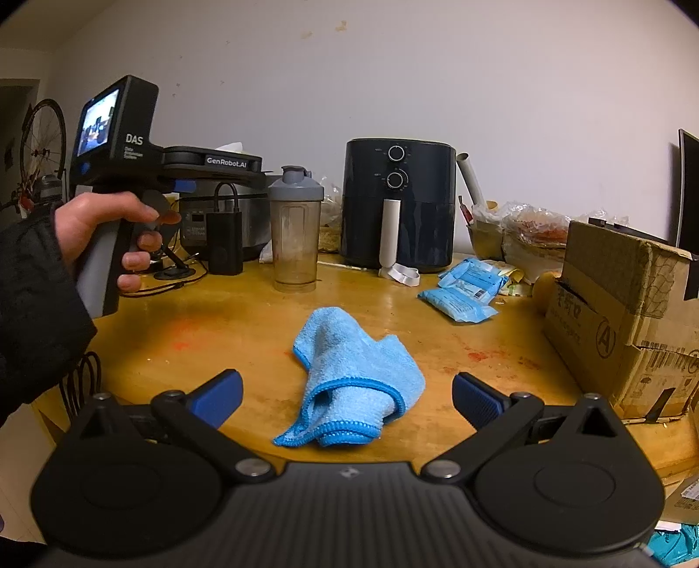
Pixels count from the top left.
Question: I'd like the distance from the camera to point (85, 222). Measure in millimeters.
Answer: It's 170 millimeters away.

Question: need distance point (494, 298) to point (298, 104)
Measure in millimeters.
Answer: They're about 988 millimeters apart.

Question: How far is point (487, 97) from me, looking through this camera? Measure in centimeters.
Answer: Point (487, 97) sits about 89 centimeters away.

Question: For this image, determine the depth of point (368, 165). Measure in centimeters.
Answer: I'd say 66 centimeters.

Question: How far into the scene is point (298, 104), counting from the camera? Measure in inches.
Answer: It's about 42 inches away.

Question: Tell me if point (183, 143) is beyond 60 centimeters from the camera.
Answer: Yes.

